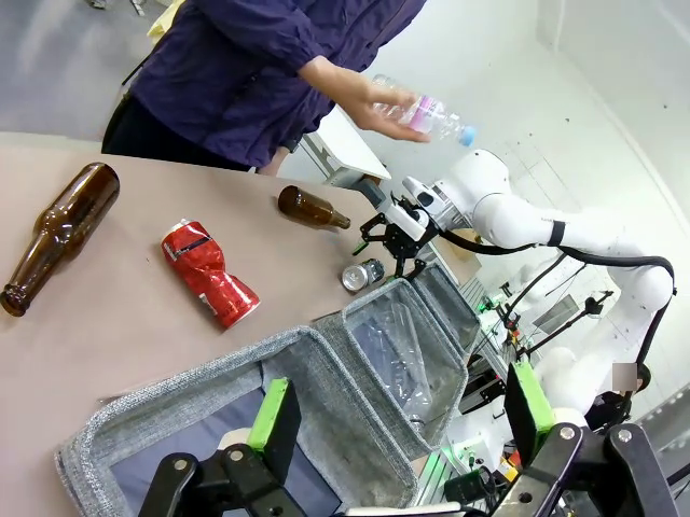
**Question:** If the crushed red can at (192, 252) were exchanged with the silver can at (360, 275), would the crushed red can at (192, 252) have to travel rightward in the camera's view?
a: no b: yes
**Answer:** b

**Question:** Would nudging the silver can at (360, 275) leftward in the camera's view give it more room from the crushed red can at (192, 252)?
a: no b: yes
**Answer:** a

